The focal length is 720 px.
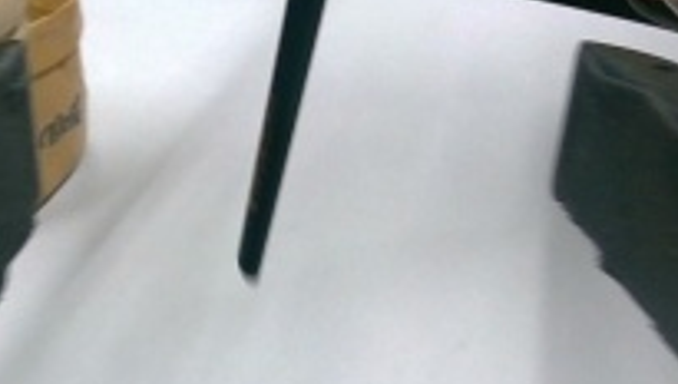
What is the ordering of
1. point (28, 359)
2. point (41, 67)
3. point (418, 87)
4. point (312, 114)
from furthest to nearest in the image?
point (418, 87) → point (312, 114) → point (41, 67) → point (28, 359)

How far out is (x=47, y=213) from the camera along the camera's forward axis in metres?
0.276

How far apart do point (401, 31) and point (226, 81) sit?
0.134 metres

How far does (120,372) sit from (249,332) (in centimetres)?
4.5

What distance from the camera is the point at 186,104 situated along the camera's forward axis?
35.4cm

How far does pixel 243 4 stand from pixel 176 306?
0.269 m

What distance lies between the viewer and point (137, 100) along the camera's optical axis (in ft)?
1.152

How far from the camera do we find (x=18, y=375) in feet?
0.713

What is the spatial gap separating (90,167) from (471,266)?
0.536 feet

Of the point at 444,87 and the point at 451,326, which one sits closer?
the point at 451,326

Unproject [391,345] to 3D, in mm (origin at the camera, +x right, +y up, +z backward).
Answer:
(17, -51, -251)

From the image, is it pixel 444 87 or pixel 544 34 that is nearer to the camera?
pixel 444 87

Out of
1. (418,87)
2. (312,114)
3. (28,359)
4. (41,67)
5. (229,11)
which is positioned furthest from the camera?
(229,11)

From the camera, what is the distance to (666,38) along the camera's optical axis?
497 mm

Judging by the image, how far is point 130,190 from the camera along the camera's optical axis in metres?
0.294

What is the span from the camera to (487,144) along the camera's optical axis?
1.190ft

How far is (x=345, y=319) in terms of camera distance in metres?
0.257

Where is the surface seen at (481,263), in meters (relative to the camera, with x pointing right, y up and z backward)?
(0.054, -0.027, -0.292)

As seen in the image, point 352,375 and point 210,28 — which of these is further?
point 210,28

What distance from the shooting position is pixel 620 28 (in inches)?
19.85

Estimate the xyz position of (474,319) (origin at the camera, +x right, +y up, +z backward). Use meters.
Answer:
(0.046, -0.044, -0.266)

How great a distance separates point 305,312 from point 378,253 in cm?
4.5

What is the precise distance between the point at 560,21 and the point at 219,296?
1.134 ft
